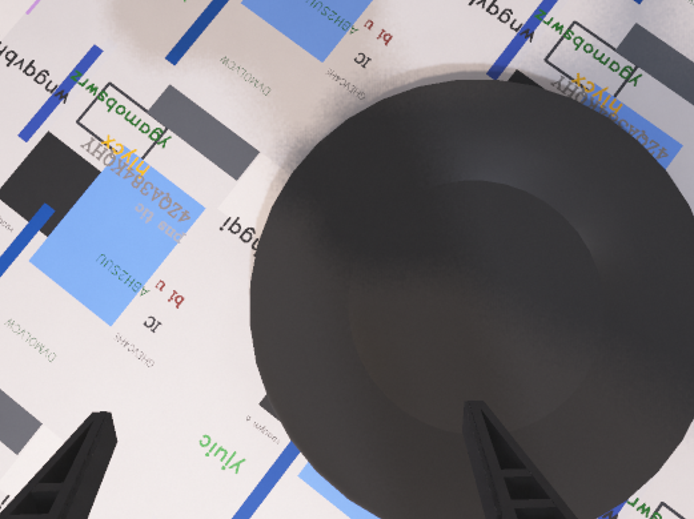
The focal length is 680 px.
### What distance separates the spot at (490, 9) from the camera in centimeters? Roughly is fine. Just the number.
36

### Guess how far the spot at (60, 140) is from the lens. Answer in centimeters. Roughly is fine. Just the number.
35

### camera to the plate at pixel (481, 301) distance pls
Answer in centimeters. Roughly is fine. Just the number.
34

